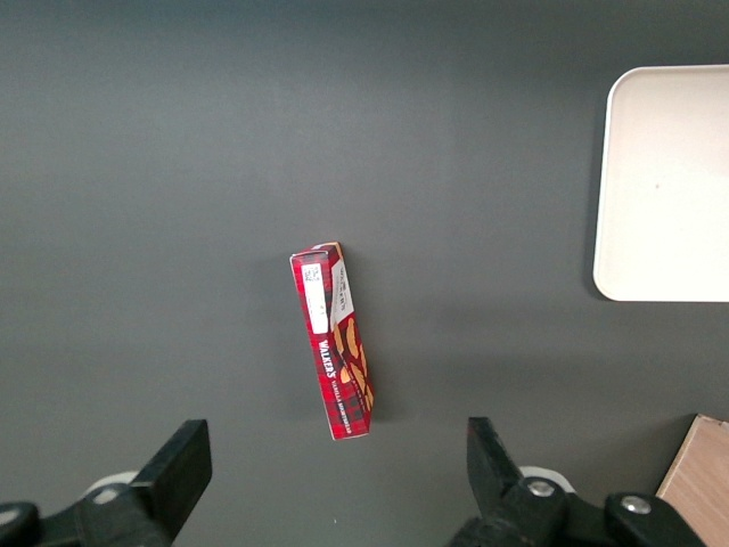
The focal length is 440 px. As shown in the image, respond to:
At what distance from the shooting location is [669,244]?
0.524m

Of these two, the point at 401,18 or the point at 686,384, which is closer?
the point at 401,18

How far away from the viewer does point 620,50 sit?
1.622ft

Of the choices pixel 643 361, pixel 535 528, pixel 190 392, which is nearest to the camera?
pixel 535 528

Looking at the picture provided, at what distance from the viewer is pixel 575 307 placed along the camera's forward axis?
1.790ft

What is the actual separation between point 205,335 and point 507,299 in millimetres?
394

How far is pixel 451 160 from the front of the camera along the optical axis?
0.527 meters

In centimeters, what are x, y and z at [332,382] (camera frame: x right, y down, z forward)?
(-3.9, 11.2, 48.3)

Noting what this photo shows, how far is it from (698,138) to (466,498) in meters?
0.529

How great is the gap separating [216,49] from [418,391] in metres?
0.490

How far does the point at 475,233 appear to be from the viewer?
539mm

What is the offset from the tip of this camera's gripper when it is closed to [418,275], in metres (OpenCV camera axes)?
(0.076, -0.058, 0.389)

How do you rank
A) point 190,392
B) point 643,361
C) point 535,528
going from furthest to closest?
1. point 190,392
2. point 643,361
3. point 535,528

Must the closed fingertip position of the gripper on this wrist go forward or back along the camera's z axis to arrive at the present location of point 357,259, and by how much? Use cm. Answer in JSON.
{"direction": "forward", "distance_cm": 39.1}

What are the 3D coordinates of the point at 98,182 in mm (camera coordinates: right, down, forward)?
(-342, -123, 558)

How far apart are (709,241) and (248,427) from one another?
0.625 meters

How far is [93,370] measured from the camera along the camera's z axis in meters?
0.603

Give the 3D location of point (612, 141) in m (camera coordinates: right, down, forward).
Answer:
(0.283, -0.159, 0.508)

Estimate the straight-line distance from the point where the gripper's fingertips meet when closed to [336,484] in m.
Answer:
0.503

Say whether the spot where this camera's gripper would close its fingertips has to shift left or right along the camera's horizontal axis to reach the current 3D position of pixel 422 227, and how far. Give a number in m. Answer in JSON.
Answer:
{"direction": "right", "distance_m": 0.079}

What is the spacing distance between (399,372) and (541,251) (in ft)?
0.767

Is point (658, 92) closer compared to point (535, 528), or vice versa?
point (535, 528)

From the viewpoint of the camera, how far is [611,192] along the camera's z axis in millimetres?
518

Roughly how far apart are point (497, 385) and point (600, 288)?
0.175m

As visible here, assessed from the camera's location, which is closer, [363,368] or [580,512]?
[580,512]

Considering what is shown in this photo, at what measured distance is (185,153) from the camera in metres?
0.545

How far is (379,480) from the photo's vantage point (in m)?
0.603
